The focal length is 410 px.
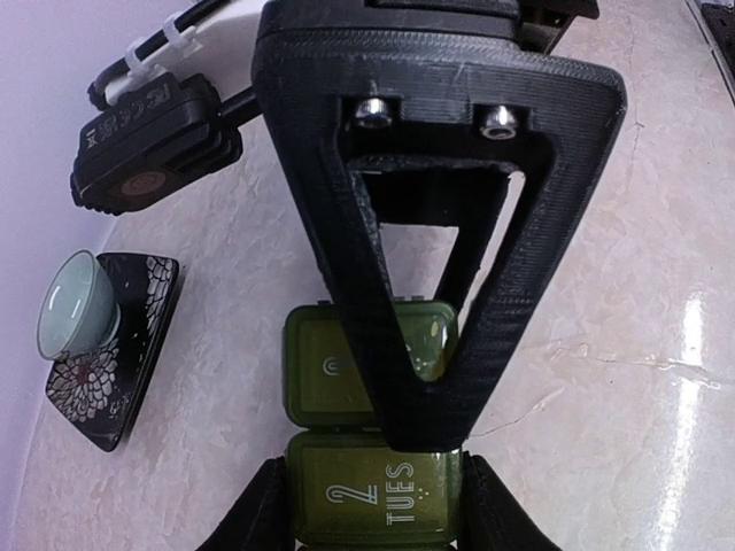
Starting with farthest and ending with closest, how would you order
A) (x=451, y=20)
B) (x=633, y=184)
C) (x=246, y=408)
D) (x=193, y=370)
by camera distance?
(x=193, y=370)
(x=246, y=408)
(x=633, y=184)
(x=451, y=20)

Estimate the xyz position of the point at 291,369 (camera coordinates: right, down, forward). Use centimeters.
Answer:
(-1.8, 2.1, 8.9)

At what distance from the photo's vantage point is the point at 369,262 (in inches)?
2.71

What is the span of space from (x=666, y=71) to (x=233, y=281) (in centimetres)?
42.8

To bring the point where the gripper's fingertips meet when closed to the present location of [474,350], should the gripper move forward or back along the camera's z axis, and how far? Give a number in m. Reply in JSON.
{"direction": "back", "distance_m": 0.020}

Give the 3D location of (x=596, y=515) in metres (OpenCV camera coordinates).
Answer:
(0.118, 0.124, 0.161)

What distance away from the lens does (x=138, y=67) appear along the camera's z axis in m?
0.09

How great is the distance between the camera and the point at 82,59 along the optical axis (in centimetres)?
42.4

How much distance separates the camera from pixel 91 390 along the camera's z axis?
34.7 cm

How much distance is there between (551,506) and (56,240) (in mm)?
618

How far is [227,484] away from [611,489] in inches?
9.68

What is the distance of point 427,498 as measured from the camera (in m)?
0.08

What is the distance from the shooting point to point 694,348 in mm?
175

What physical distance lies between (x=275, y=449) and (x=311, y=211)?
23.2 cm

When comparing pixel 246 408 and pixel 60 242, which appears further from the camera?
pixel 60 242

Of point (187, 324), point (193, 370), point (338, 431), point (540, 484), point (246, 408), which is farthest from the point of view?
point (187, 324)

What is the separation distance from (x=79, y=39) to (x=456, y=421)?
0.66 meters

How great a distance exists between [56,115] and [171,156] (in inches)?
20.61

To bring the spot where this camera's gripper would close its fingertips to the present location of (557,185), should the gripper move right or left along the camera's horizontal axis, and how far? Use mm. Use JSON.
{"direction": "right", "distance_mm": 30}

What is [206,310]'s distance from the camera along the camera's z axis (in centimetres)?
33.7

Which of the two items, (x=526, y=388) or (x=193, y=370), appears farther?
(x=193, y=370)

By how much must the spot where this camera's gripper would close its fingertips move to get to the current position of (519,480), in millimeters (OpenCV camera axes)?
(79, 58, 93)

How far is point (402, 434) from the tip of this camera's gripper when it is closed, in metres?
0.02

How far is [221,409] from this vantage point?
11.18 inches

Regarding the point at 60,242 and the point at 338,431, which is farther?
the point at 60,242

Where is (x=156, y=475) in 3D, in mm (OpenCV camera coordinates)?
(-177, 167, 279)

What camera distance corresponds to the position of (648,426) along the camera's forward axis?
0.558ft
